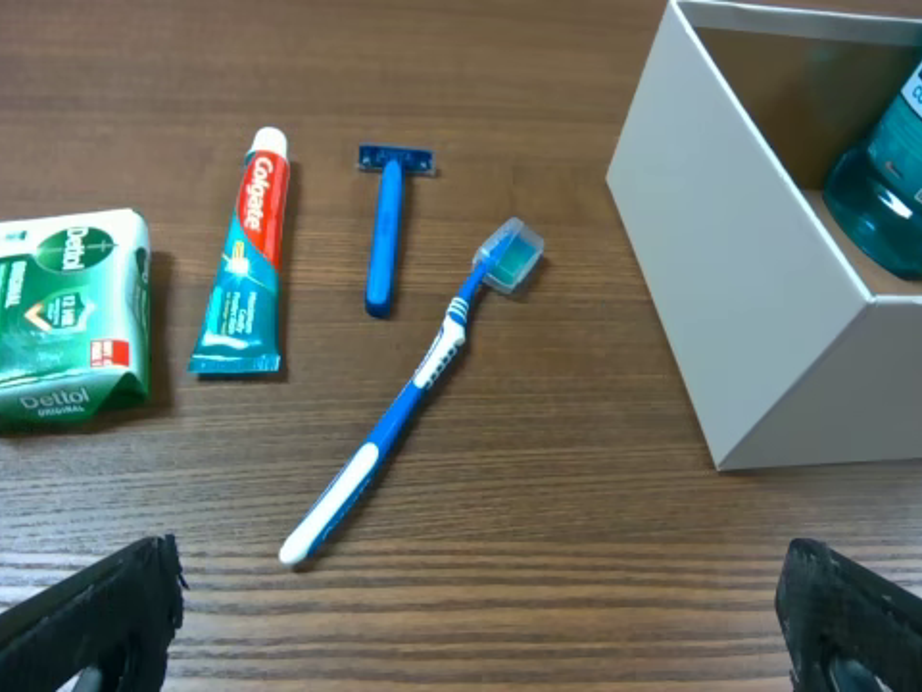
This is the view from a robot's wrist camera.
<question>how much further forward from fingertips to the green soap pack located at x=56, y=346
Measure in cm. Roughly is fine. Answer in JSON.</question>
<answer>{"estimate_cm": 12}</answer>
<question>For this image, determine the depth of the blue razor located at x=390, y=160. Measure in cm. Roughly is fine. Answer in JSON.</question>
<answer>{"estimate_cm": 32}</answer>
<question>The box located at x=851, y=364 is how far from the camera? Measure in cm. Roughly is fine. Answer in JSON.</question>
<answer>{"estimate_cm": 20}</answer>
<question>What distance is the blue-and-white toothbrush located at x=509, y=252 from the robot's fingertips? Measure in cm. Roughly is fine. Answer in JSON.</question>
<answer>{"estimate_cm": 22}</answer>
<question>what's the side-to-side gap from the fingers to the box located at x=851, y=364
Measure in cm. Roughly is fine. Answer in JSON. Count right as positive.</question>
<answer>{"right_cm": 12}</answer>
